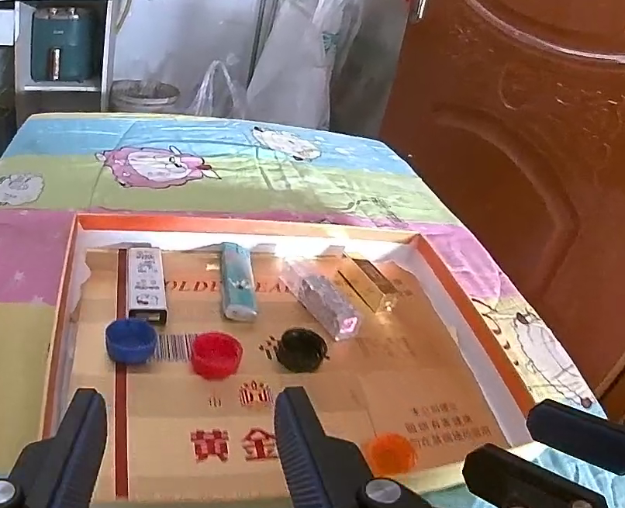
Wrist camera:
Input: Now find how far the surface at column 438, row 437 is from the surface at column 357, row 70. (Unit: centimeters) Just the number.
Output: 157.6
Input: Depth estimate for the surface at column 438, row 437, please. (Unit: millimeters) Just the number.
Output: 286
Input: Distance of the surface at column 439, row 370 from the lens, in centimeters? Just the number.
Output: 33.6
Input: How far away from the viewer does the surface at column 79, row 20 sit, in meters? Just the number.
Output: 1.403
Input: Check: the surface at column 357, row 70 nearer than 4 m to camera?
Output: yes
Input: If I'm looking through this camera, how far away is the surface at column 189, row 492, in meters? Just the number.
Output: 0.210
